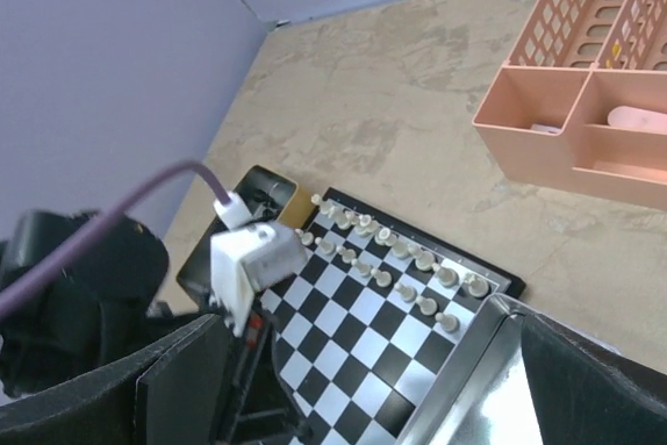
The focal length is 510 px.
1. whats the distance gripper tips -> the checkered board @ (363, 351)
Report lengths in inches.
13.5 in
